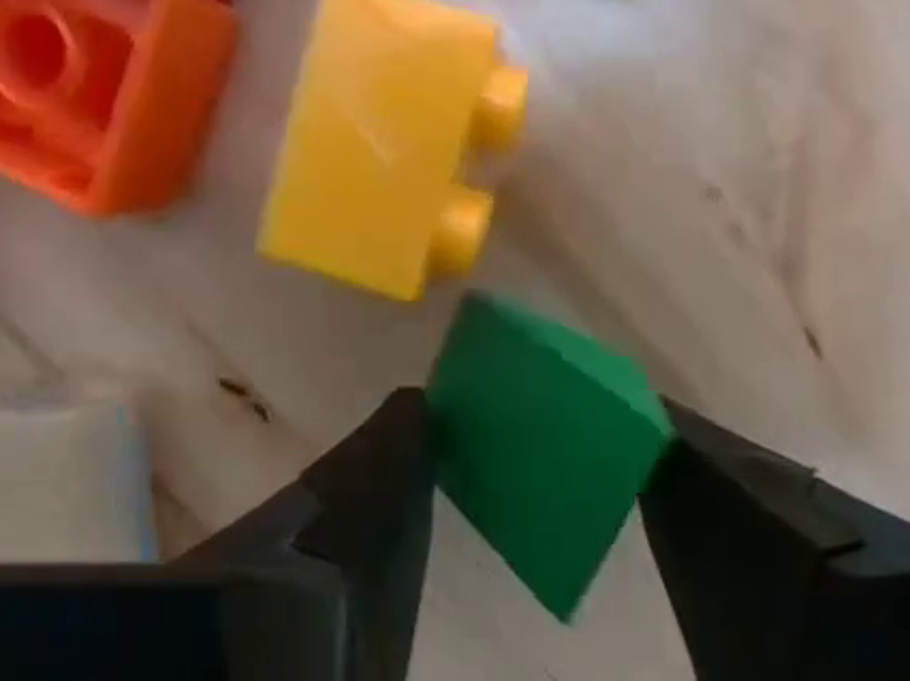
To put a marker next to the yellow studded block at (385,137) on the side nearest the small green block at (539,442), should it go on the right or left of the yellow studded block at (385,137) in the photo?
right
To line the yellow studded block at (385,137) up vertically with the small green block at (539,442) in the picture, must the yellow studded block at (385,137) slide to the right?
yes
